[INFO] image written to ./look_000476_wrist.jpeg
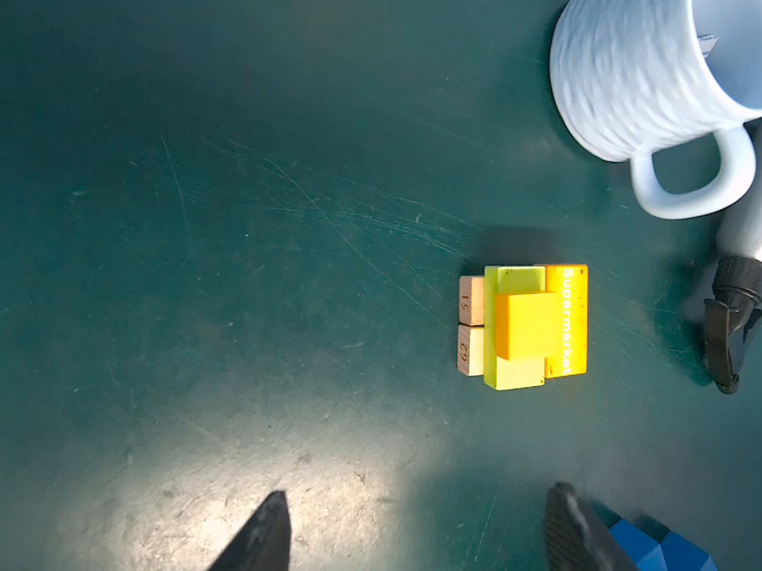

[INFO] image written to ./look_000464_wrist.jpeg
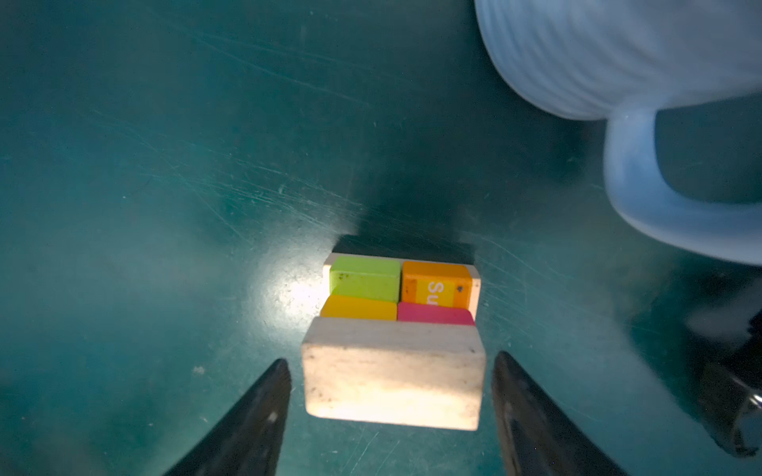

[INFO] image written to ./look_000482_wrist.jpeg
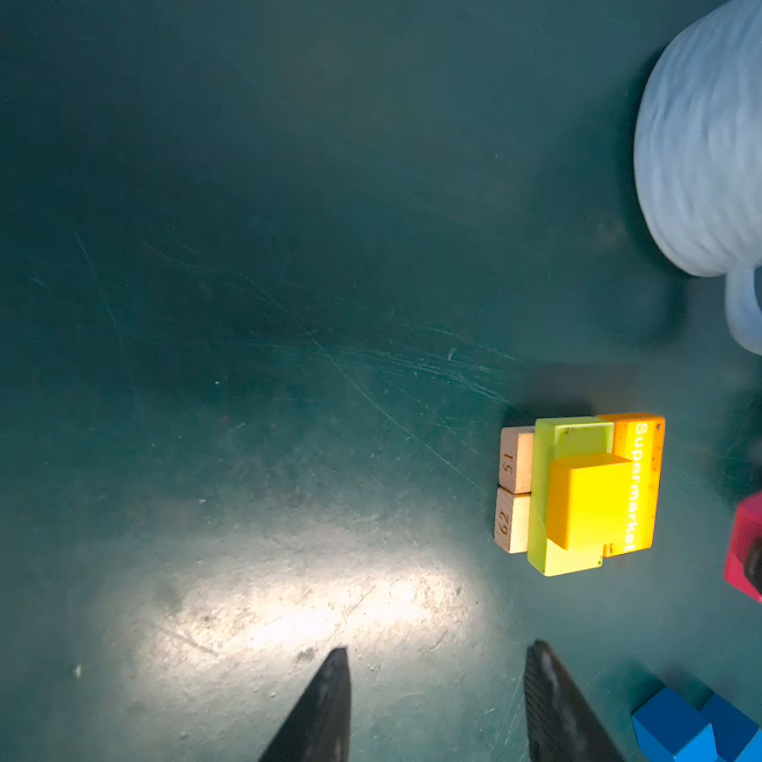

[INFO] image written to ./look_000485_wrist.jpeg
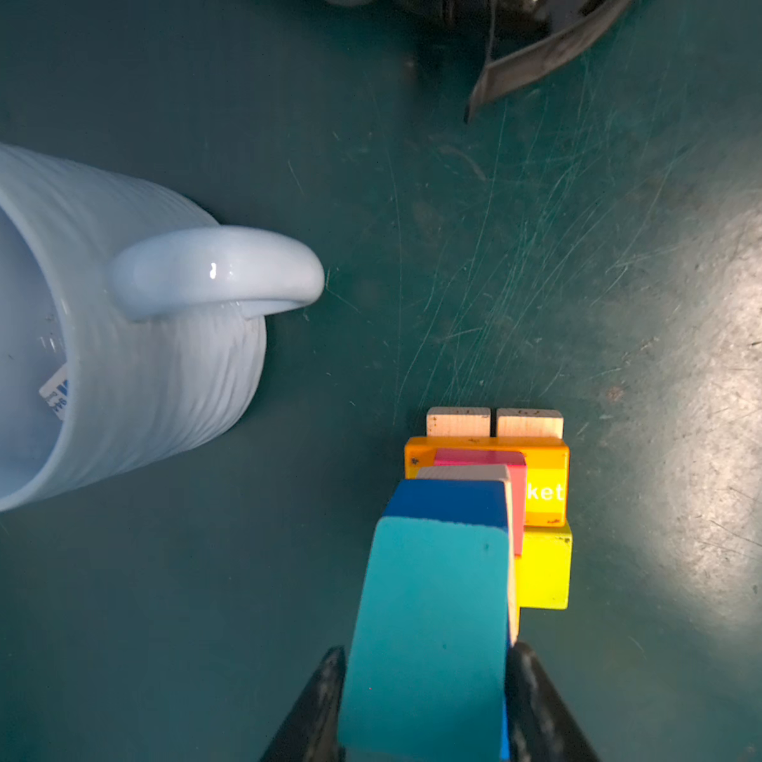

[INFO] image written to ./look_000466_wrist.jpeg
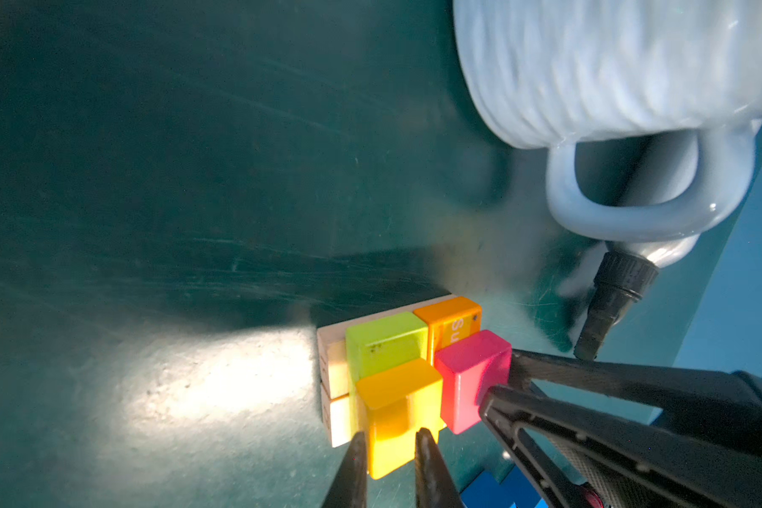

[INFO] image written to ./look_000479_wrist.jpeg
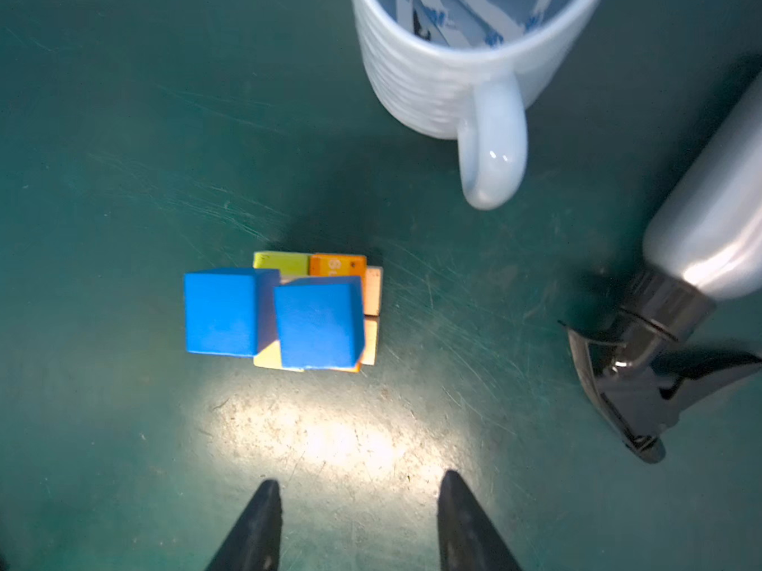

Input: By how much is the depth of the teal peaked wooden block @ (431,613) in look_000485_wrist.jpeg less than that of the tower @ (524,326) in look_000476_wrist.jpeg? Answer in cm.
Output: 12.4 cm
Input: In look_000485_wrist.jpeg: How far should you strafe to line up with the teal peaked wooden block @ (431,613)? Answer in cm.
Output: right: 0.2 cm
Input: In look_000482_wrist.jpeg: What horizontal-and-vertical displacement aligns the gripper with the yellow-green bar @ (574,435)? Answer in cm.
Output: right: 5.6 cm; up: 0.6 cm
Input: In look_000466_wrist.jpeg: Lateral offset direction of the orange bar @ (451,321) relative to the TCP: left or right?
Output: right
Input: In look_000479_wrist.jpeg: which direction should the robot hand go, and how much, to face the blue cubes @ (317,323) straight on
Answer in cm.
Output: left: 1.0 cm; up: 1.3 cm
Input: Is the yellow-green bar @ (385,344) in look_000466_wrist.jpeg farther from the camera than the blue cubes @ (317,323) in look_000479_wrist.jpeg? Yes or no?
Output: no
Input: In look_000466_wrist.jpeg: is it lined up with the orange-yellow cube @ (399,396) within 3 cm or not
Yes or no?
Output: yes
